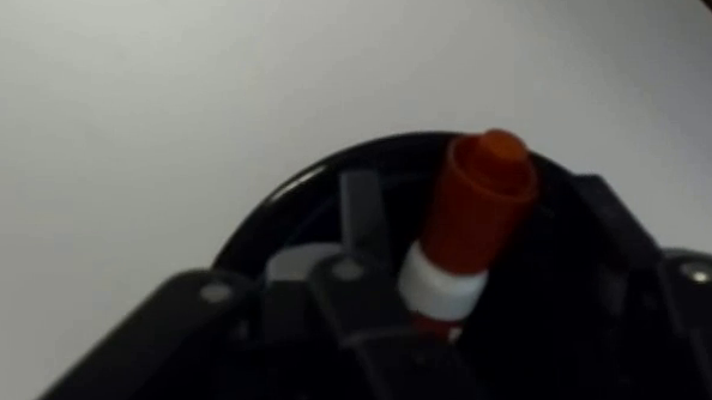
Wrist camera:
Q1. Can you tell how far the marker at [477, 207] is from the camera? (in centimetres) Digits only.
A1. 16.4

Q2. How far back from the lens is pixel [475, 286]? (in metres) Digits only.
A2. 0.180

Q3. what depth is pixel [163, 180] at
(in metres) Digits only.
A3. 0.254

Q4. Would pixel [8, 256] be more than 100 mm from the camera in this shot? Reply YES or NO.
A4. YES.

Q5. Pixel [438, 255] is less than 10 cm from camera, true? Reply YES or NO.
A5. NO.

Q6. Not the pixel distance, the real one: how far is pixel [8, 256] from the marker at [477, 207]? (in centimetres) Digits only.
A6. 14.3

